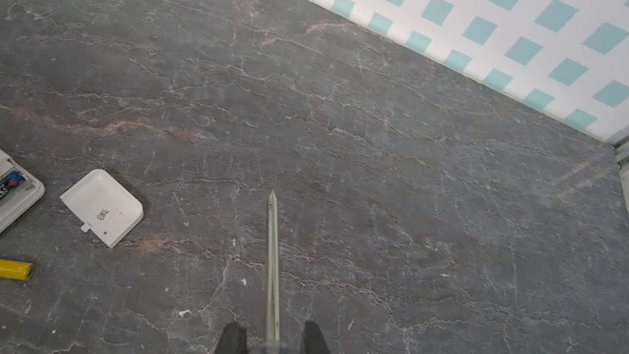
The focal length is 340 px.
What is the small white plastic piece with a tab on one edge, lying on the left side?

a battery cover

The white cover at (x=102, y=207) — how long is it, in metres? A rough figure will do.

About 0.06 meters

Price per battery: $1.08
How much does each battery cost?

Each battery costs $1.08.

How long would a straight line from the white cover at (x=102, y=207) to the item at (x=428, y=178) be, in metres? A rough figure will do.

About 0.30 meters

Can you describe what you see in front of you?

A dark gray, marble-patterned surface holds a thin pointed strip, a small white plastic cover, and part of a white device and a yellow object at the left edge, with a white and teal checked surface at the top right.

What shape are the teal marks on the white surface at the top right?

four-sided, roughly square

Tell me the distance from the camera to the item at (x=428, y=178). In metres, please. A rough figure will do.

About 0.35 meters

